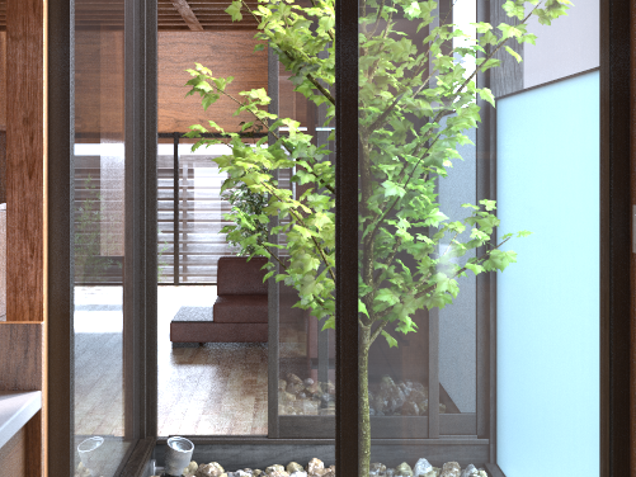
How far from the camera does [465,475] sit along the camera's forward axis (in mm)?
3075

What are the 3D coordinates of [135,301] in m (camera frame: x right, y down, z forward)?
(-0.79, 0.27, 4.89)

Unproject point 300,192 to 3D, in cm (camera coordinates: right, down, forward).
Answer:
(-8, -21, 509)

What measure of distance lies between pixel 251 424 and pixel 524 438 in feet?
8.35

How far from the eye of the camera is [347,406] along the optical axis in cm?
303

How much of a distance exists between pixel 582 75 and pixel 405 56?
475mm

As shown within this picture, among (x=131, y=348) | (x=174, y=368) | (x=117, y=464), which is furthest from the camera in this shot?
(x=174, y=368)

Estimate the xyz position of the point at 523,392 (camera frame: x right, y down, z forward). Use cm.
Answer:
(55, 41, 307)

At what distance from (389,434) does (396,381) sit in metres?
0.14

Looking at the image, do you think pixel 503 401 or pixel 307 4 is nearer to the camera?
pixel 503 401

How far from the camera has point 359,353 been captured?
3.04 meters

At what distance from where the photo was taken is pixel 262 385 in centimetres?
638

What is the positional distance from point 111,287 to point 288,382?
1229 mm

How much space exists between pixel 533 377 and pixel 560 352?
0.10 metres

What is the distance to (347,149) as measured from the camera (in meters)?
2.99

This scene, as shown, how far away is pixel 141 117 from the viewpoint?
497 centimetres

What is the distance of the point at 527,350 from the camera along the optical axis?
3058mm

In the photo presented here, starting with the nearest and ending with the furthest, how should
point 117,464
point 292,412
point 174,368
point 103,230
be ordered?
point 103,230 → point 117,464 → point 292,412 → point 174,368

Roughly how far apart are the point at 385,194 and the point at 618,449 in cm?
92

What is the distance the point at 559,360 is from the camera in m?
3.06

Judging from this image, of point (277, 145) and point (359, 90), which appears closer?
point (359, 90)

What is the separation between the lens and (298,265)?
3.83 meters

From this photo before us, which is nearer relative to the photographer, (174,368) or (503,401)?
(503,401)
